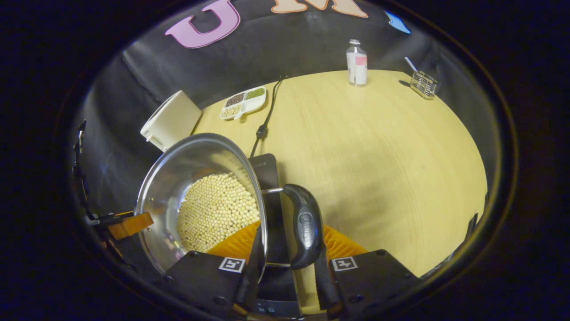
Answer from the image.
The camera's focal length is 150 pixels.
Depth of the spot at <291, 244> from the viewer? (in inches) 5.5 in from the camera.
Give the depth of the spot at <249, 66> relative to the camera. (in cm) Around 41.8 cm.
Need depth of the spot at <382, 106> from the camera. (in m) The depth is 0.270 m.
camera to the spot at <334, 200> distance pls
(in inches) 7.4 in, roughly.
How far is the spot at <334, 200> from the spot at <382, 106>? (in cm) Close to 29.3 cm.
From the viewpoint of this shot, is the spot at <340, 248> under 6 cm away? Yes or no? no
